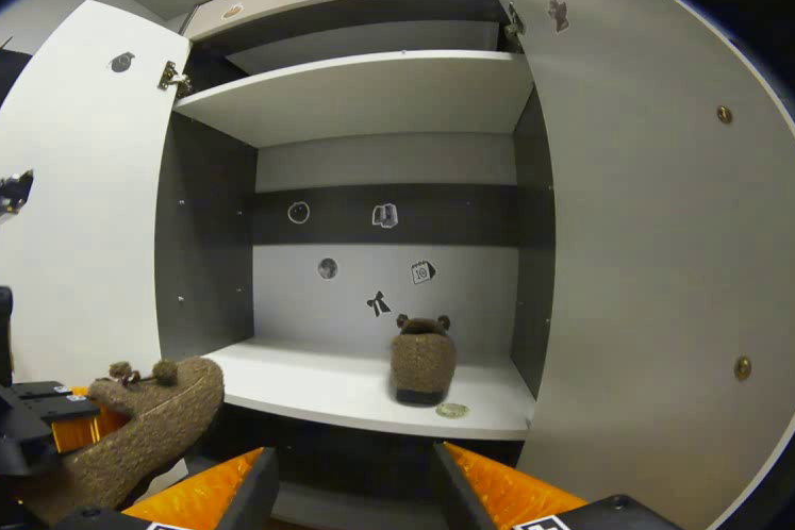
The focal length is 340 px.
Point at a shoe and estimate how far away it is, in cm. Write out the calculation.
Location: (423, 361)
Edges: (390, 360), (456, 360)
Apparent size = 456 - 390 = 66 px
Real size ≈ 7.5 cm
Depth = focal length · real size / apparent size = 340 · 7.5 / 66 = 38.6 cm
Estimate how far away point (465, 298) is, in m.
0.561
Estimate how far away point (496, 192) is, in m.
0.518
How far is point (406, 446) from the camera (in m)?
0.542
